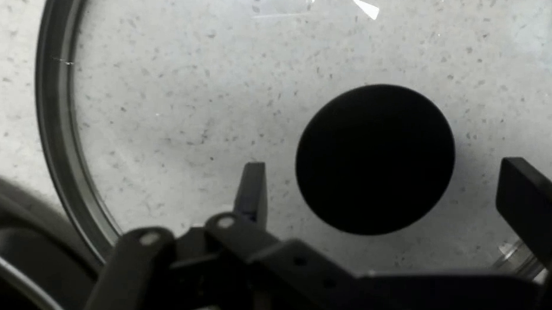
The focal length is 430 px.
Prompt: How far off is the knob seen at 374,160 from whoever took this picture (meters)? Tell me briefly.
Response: The knob seen at 374,160 sits 0.150 m from the camera.

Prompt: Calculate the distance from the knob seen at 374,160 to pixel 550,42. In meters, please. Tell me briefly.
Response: The real-world distance between the knob seen at 374,160 and pixel 550,42 is approximately 0.129 m.

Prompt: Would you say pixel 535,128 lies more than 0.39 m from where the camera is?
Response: nope

